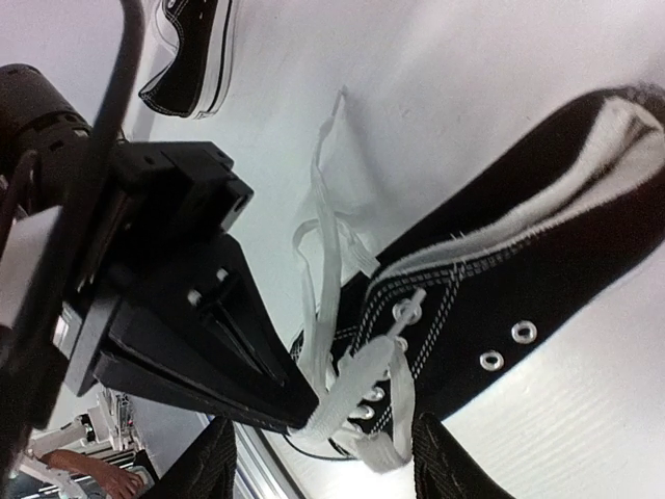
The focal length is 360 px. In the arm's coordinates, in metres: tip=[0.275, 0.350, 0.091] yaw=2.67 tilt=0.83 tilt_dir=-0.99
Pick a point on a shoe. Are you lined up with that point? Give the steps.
Shoe: at (472, 290)
Where the gripper would land, going straight down: (426, 369)
Gap right in the picture ≈ 0.020 m
Gap up in the picture ≈ 0.036 m
Picture right, in the arm's axes = (cos(yaw), sin(yaw)) = (cos(2.67), sin(2.67)) = (-0.891, 0.454)
Picture up, in the arm's axes = (-sin(yaw), cos(yaw)) = (-0.454, -0.891)
Move = gap right × picture right + gap up × picture up = 0.020 × (-0.891, 0.454) + 0.036 × (-0.454, -0.891) = (-0.034, -0.023) m
New position = tip + move = (0.275, 0.350) + (-0.034, -0.023) = (0.241, 0.327) m
Length of the move = √((-0.034)² + (-0.023)²) = 0.041 m
Lined up (within 0.02 m)? 0.041 ≥ 0.02, so no
